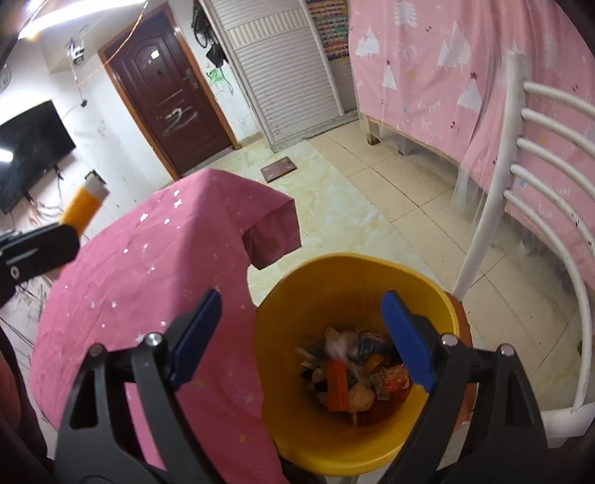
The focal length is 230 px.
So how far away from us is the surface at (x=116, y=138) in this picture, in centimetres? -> 172 cm.
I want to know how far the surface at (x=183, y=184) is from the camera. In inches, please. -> 11 in.
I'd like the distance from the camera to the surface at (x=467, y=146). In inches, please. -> 29 in.
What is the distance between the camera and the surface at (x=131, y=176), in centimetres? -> 190 cm.
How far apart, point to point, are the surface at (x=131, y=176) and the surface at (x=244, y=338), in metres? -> 2.56 m.
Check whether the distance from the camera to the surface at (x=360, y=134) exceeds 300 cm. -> No.
